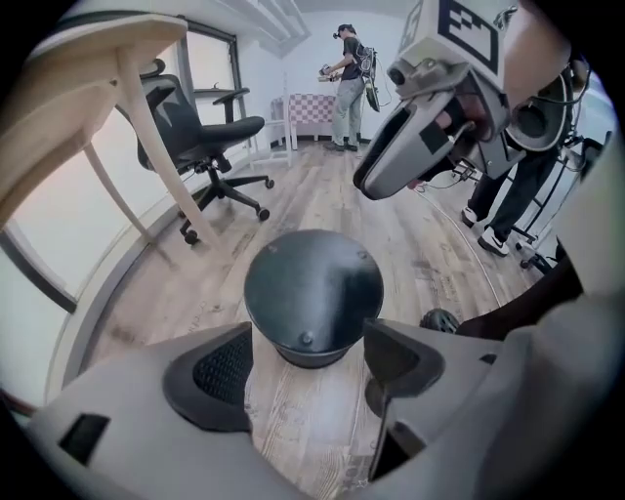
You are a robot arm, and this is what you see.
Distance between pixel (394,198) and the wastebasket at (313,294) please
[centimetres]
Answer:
98.2 centimetres
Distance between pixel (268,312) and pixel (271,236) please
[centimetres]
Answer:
51.7 centimetres
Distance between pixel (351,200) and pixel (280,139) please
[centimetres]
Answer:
219.7 centimetres
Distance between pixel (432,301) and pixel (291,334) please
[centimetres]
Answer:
52.9 centimetres
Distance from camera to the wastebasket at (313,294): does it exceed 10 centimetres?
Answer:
yes
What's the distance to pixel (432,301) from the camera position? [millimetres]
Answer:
411 millimetres
